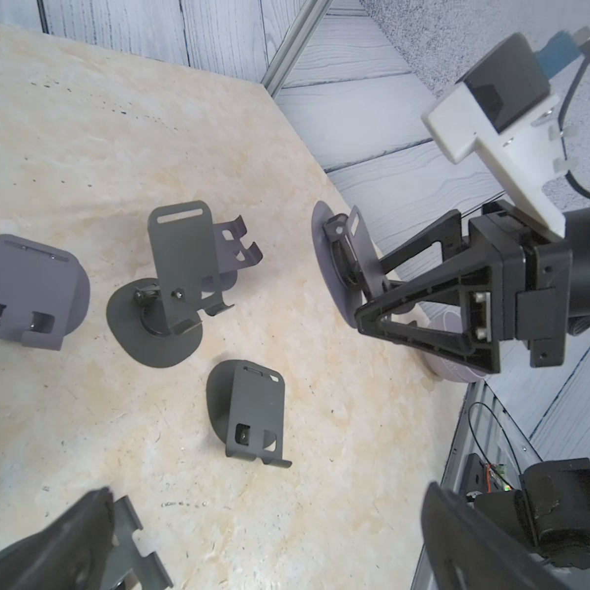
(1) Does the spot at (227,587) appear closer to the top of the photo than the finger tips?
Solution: No.
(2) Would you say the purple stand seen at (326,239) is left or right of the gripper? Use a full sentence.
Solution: Horizontally, the purple stand seen at (326,239) is offset from the gripper to the right.
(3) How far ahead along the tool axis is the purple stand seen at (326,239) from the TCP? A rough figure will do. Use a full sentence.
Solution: Projected onto the approach axis, the distance from the fingertips to the purple stand seen at (326,239) comes to 15 cm.
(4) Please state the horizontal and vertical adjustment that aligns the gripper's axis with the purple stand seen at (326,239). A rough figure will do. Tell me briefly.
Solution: Shift 4 cm to the right and 3 cm up.
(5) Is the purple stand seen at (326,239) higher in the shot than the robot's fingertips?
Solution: Yes.
